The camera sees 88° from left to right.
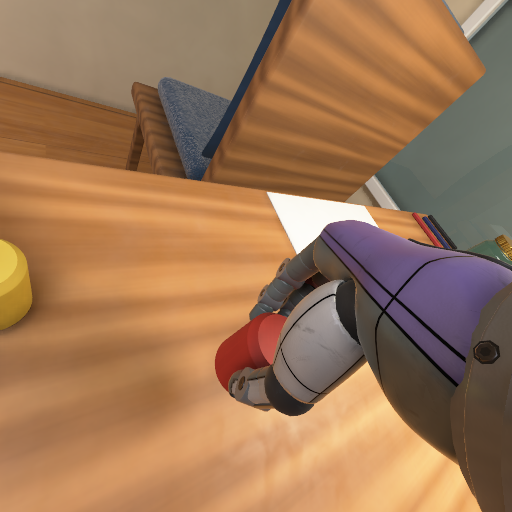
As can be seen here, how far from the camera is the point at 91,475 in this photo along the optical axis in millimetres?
164

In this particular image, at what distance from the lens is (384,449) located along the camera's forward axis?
0.940ft

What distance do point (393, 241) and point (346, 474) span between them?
267 mm

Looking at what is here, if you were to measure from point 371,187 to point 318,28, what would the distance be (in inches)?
37.07

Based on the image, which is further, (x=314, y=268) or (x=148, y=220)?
(x=148, y=220)

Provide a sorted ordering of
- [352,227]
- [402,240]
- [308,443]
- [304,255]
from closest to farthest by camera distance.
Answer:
[402,240]
[352,227]
[304,255]
[308,443]

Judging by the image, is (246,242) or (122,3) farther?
(122,3)

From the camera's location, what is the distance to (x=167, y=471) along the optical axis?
0.184m

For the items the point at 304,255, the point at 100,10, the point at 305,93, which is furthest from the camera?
the point at 100,10

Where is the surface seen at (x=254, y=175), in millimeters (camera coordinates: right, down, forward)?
(-3, -175, 576)

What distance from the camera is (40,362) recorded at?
7.11 inches

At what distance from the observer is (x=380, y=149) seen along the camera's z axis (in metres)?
0.661

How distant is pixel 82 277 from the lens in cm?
22.4

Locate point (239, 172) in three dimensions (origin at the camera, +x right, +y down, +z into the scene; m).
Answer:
(-0.034, -0.173, 0.552)

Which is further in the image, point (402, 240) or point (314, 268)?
point (314, 268)

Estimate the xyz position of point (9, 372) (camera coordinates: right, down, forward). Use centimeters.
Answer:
(-15.8, 7.5, 17.0)

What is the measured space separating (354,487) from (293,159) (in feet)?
1.765

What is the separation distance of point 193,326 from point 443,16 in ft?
1.927

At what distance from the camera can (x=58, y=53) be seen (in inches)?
46.67

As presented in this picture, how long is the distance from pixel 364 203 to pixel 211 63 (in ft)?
3.660

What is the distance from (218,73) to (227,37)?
0.177 meters

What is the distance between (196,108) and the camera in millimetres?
803

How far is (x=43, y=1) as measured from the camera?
1038 millimetres
